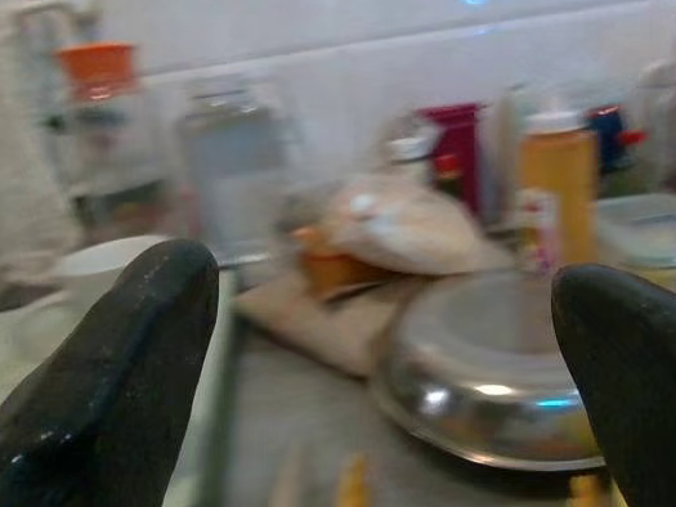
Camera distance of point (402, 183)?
approx. 42.8 centimeters

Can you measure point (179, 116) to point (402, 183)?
approx. 32.3 centimeters

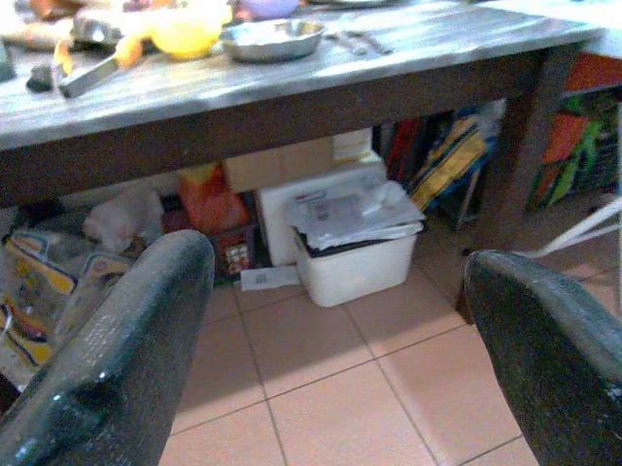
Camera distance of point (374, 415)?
approx. 86.7 centimeters

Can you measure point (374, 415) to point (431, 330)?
approx. 27.5 centimeters

